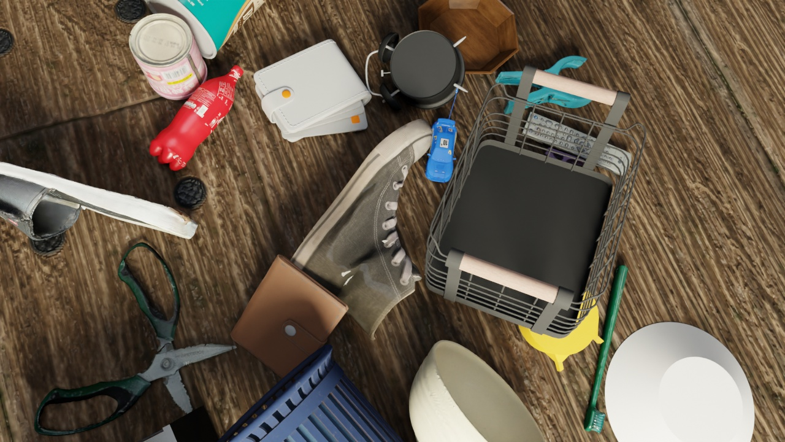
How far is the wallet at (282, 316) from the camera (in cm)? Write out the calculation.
Edges: (315, 281), (256, 357)
Physical size across the view ≈ 9.6 cm
Size in pixels = √((315 − 256)² + (357 − 281)²) = 96 px
Focal length ≈ 560 px
Distance = focal length × physical size / size in pixels = 560 × 9.6 / 96 = 56.0 cm
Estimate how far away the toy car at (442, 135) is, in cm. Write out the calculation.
Edges: (455, 88), (441, 182)
Physical size across the view ≈ 11.0 cm
Size in pixels = √((455 − 441)² + (182 − 88)²) = 95 px
Distance = focal length × physical size / size in pixels = 560 × 11.0 / 95 = 64.8 cm
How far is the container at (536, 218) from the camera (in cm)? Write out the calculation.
Edges: (567, 77), (501, 319)
Physical size across the view ≈ 25.4 cm
Size in pixels = √((567 − 501)² + (319 − 77)²) = 251 px
Distance = focal length × physical size / size in pixels = 560 × 25.4 / 251 = 56.7 cm
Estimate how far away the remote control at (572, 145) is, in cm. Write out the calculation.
Edges: (526, 122), (628, 165)
Physical size across the view ≈ 13.7 cm
Size in pixels = √((628 − 526)² + (165 − 122)²) = 111 px
Distance = focal length × physical size / size in pixels = 560 × 13.7 / 111 = 69.1 cm
